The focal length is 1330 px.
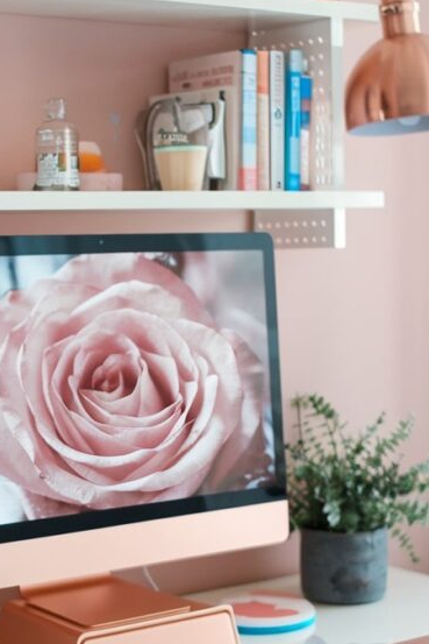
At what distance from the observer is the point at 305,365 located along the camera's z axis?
2.31 metres

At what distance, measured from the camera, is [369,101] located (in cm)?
176

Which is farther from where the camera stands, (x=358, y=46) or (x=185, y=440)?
(x=358, y=46)

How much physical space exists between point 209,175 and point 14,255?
413mm

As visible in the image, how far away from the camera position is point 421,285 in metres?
2.48

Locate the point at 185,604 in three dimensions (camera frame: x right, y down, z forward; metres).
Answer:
(-0.04, 0.38, 1.77)

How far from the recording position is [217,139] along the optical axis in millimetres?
1998

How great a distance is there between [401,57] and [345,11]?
346 millimetres

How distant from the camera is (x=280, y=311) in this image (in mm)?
2266

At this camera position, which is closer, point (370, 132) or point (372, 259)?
point (370, 132)

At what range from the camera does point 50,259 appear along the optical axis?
1723 mm

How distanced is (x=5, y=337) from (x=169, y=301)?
0.26 meters

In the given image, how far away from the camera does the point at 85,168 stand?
191 cm

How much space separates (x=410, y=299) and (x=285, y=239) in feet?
1.16

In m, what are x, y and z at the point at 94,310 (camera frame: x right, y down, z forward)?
(-0.16, -0.02, 1.76)

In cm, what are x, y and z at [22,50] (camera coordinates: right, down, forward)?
(-28, -39, 195)

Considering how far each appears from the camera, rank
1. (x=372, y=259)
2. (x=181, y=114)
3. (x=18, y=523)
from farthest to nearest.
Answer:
(x=372, y=259) → (x=181, y=114) → (x=18, y=523)

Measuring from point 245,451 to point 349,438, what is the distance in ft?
1.49

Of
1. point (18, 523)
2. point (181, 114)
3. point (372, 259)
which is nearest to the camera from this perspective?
point (18, 523)

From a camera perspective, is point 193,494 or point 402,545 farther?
point 402,545

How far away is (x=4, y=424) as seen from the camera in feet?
5.44

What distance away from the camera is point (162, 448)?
1.80m

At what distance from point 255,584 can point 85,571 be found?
22.4 inches
